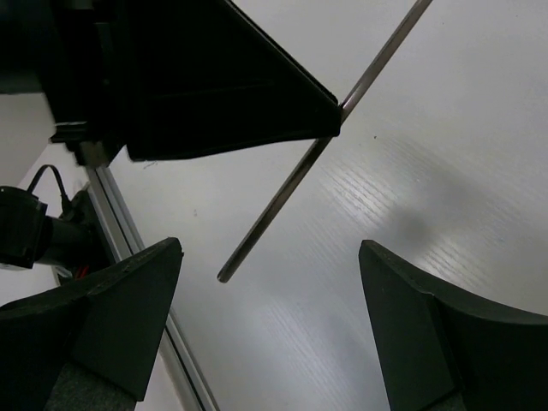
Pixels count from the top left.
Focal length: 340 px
Need the closer of the spot at (343, 178) and the spot at (366, 366) to the camera. Use a full sentence.
Of the spot at (366, 366) and the spot at (343, 178), the one nearer the lens is the spot at (366, 366).
Need the closer of the spot at (389, 198) and the spot at (264, 254) to the camera. Use a full sentence.
Of the spot at (264, 254) and the spot at (389, 198), the one nearer the lens is the spot at (389, 198).
Need the closer of the spot at (333, 306) and the spot at (178, 350) to the camera. Use a full sentence.
Of the spot at (178, 350) and the spot at (333, 306), the one nearer the lens is the spot at (333, 306).
What's the camera's distance to the spot at (441, 97)? Give it in cm. Use a full sentence.
The camera is separated from the spot at (441, 97) by 27.9cm.
